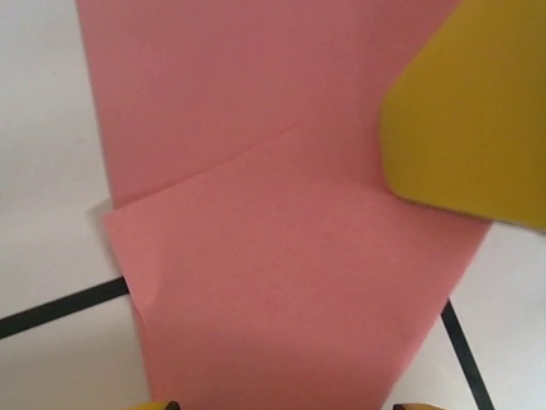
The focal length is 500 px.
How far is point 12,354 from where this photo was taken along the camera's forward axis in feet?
0.321

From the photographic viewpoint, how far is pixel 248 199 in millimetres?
115

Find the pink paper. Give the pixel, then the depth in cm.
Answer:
(282, 252), 11.3 cm

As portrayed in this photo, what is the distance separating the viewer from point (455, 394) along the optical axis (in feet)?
0.371

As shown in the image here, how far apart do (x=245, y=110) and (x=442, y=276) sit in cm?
6.2

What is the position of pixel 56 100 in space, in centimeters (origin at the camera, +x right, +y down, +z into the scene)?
(-4.8, -2.3, 11.3)

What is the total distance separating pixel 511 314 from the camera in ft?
0.397

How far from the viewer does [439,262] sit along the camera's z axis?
12.0cm

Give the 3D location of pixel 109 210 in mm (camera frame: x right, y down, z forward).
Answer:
(-35, 1, 109)

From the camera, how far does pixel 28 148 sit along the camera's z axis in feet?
0.357

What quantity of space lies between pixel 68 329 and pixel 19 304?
0.011 meters

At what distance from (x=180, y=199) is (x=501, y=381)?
0.087m

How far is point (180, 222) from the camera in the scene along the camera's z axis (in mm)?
111

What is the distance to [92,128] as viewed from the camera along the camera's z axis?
0.113 meters

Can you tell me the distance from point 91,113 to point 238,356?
0.206 feet
